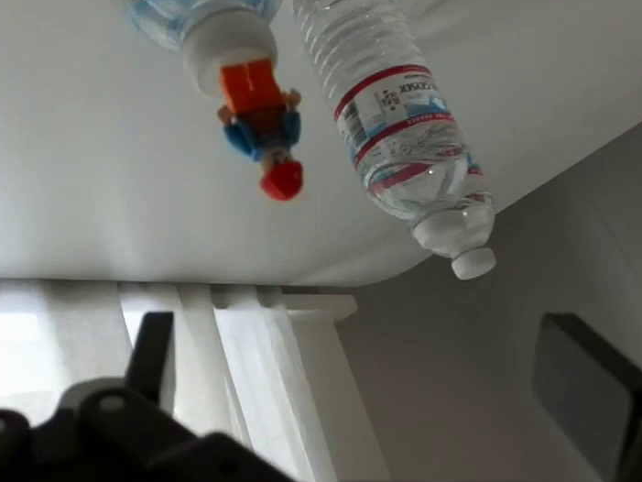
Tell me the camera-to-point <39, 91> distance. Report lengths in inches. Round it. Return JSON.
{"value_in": 18}
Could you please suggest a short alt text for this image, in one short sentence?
A small toy figure and plastic water bottles on a white surface, seen upside down.
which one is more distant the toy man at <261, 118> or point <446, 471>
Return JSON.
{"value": "point <446, 471>"}
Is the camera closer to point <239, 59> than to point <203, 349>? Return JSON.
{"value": true}
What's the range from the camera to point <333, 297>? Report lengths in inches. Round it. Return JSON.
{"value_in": 40}
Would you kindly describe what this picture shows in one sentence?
An upside-down view shows clear plastic bottles and a small toy figure with a red top, blue upper body and orange legs on a white surface, with pale curtains nearby and dark gripper parts at the edges.
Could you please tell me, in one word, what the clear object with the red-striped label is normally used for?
Drinking
